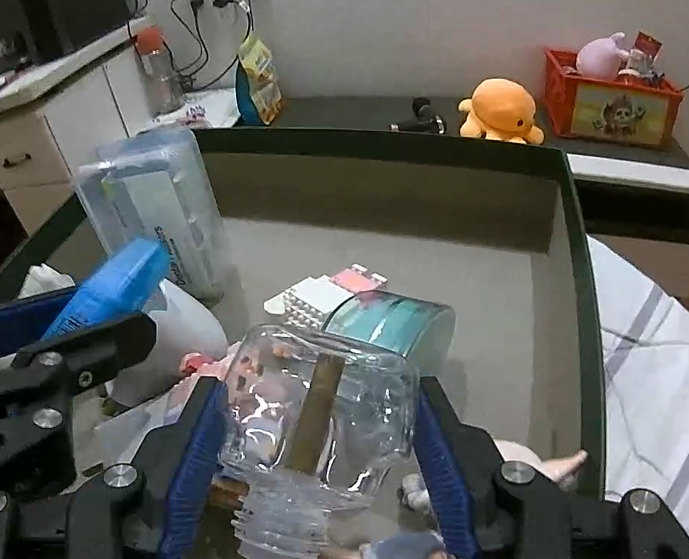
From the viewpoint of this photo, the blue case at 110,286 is 0.14 m away.
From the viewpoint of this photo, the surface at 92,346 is 0.12 m away.
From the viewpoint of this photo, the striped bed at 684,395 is 0.17 m away.
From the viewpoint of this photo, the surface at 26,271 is 0.21 m away.
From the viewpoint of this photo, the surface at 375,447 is 0.11 m away.
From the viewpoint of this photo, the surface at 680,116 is 1.01 m away.
